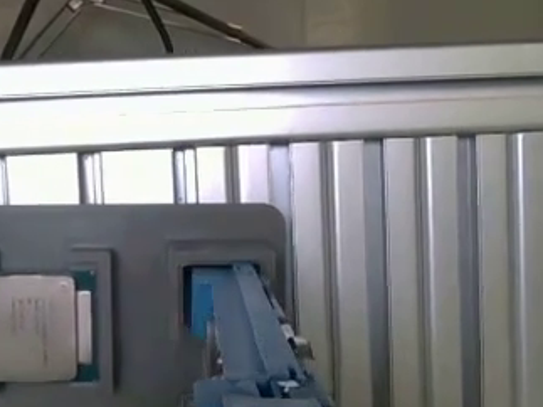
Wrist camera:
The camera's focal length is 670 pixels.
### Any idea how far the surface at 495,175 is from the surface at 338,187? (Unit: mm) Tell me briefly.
Roughly 69 millimeters.

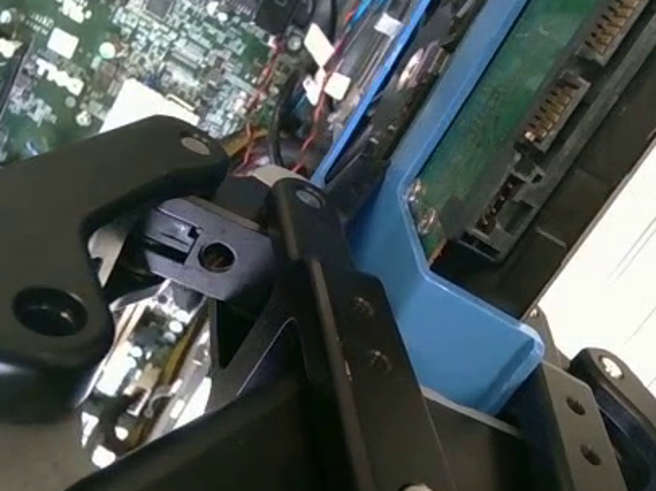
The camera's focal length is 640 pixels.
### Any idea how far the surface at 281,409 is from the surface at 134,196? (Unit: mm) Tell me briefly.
Roughly 40 millimeters.

